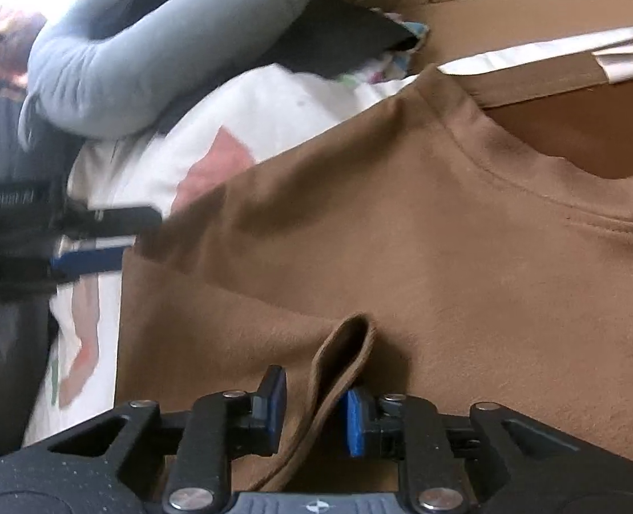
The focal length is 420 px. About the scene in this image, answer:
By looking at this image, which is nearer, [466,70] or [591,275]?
[591,275]

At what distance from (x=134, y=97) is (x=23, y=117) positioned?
12.5 cm

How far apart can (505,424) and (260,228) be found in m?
0.160

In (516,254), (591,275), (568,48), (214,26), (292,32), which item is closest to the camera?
(591,275)

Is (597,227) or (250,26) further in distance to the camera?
(250,26)

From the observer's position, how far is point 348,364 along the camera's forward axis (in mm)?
138

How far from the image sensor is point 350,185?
204 mm

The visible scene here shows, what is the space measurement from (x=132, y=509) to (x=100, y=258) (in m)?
0.214

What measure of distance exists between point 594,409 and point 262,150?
0.659 feet

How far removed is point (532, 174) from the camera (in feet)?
0.491

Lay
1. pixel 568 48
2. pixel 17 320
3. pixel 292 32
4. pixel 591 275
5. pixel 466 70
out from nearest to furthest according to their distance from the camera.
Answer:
pixel 591 275
pixel 568 48
pixel 466 70
pixel 292 32
pixel 17 320

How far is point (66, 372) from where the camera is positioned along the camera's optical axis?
1.112 feet

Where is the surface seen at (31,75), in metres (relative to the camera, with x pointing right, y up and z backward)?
(-0.271, 0.178, -0.316)

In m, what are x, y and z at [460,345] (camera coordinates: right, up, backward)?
(0.048, -0.029, -0.136)

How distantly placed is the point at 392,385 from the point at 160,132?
253 mm

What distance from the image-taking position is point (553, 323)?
0.121 m

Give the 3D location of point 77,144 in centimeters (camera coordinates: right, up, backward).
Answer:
(-24.0, 11.6, -37.3)

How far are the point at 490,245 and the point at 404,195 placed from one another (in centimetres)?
4.8

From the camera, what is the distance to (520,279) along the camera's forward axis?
0.444ft

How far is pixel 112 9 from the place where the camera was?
347mm

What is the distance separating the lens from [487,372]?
0.416 feet

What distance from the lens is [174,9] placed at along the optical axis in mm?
265

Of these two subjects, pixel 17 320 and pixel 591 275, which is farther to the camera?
pixel 17 320
